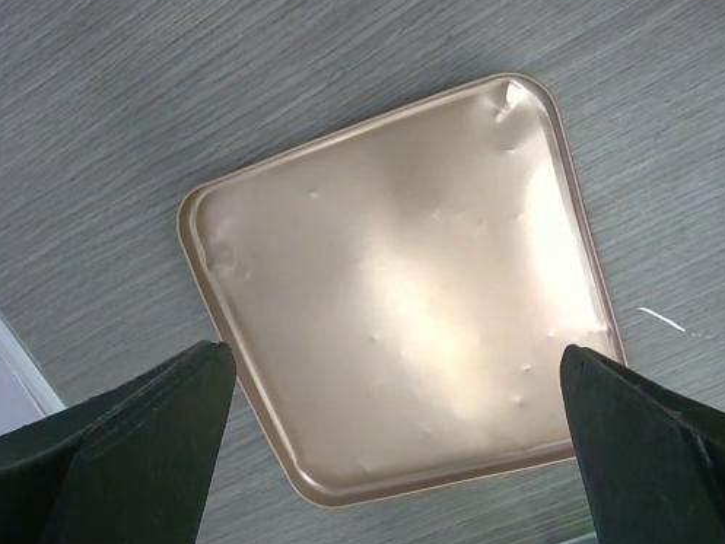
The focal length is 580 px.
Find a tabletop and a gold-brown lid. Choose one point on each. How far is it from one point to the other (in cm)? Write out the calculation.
Tabletop: pixel (115, 63), depth ≈ 26.6 cm
Gold-brown lid: pixel (393, 296), depth ≈ 28.2 cm
Gap in the image plane ≈ 17.0 cm
Depth gap = 28.2 - 26.6 = 1.6 cm
Total distance = sqrt(gap in the image plane^2 + depth gap^2) = sqrt(17.0^2 + 1.6^2) = 17.1 cm
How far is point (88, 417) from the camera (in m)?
0.092
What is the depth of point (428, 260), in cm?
27.4
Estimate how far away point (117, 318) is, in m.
0.309
